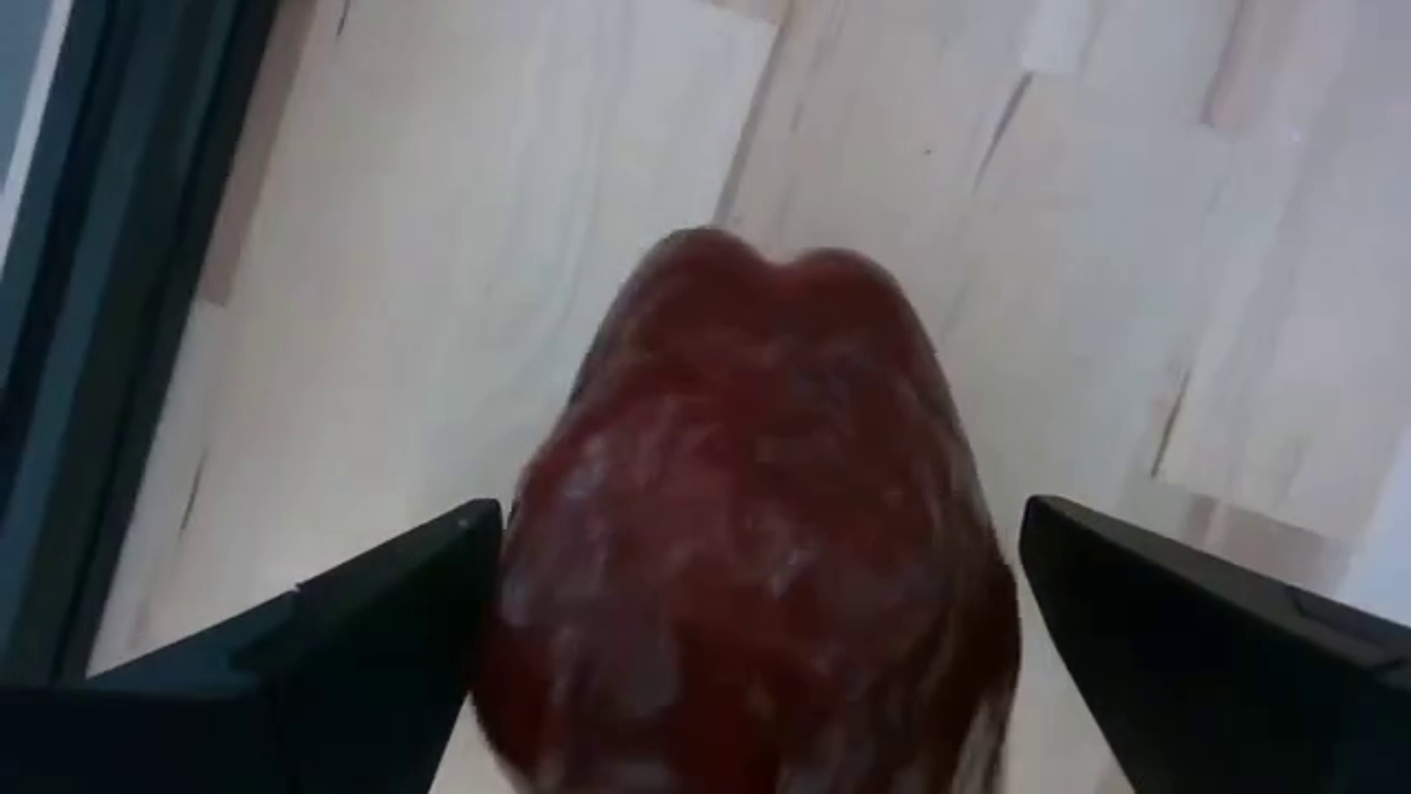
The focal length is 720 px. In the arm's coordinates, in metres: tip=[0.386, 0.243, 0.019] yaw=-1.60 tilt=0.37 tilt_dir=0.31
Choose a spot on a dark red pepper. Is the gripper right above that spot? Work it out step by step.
Dark red pepper: at (750, 530)
Where the gripper would land: (776, 528)
Error right in the picture ≈ -0.001 m
Error up in the picture ≈ 0.007 m
Picture right, in the arm's axes = (cos(yaw), sin(yaw)) = (cos(-1.60), sin(-1.60)) = (-0.029, -1.000)
Picture up, in the arm's axes = (-sin(yaw), cos(yaw)) = (1.000, -0.029)
Move = error right × picture right + error up × picture up = -0.001 × (-0.029, -1.000) + 0.007 × (1.000, -0.029) = (0.007, 0.001) m
Goal = tip + move = (0.386, 0.243) + (0.007, 0.001) = (0.393, 0.244) m
Distance to move = √(0.007² + 0.001²) = 0.007 m
Lined up (within 0.02 m)? 0.007 < 0.02, so yes
